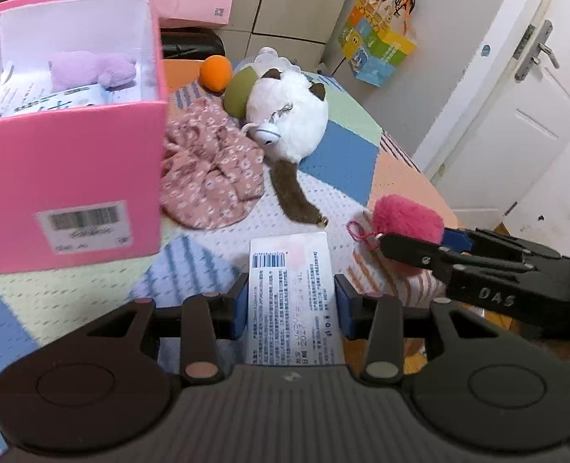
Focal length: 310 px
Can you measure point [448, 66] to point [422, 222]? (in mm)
704 millimetres

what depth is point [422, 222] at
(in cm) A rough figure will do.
Roughly 21 centimetres from the viewpoint.

